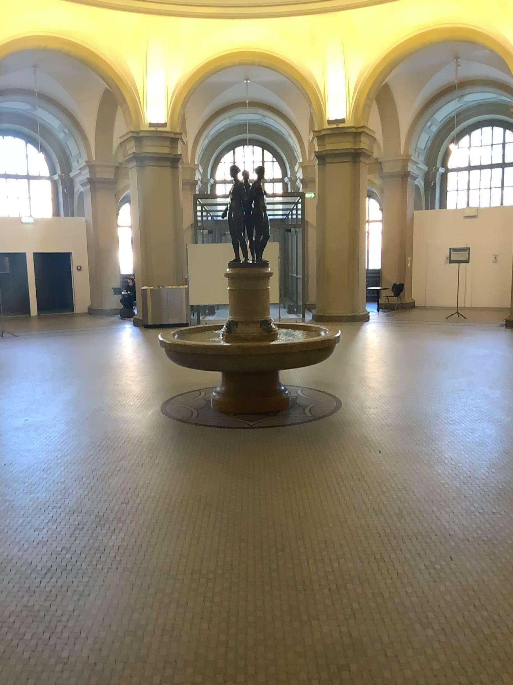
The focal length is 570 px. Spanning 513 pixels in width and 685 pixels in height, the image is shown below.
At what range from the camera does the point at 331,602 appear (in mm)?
2582

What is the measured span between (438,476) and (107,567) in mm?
2337

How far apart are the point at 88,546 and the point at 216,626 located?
3.42ft

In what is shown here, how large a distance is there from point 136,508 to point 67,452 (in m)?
1.31

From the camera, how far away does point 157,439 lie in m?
4.98

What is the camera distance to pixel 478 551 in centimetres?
302

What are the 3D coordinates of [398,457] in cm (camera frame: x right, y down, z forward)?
(110, 95, 439)

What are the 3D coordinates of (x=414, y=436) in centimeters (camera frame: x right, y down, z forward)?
(135, 86, 484)

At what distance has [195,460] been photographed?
4.46m

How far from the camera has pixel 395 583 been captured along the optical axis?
272 centimetres

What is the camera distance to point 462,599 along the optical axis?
8.48 ft

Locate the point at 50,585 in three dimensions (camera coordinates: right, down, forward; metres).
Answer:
(-0.99, 1.22, 2.76)

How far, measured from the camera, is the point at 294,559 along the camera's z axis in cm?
295

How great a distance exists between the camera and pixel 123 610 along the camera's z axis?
2.55 meters

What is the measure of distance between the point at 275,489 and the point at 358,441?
1195mm

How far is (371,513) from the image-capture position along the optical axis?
347 cm
